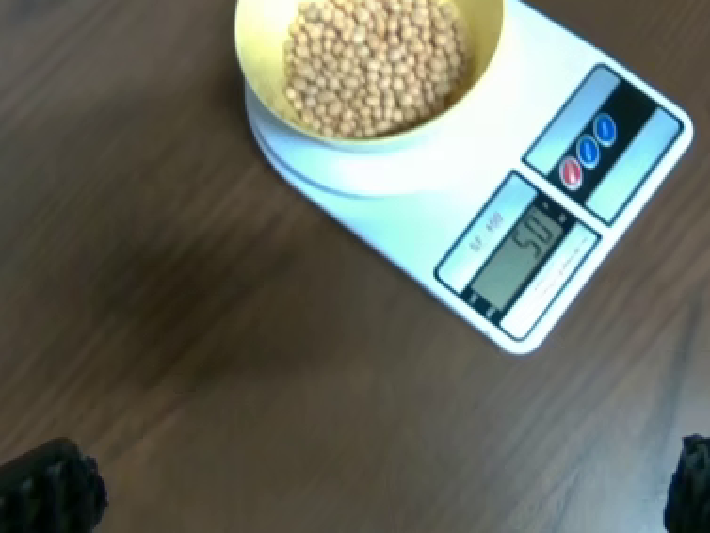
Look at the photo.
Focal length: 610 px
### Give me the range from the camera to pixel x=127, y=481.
Around 32.2cm.

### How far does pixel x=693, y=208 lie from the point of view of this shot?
About 30.3cm from the camera.

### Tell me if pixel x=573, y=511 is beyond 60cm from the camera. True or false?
False.

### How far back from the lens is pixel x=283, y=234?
The depth is 33.7cm.

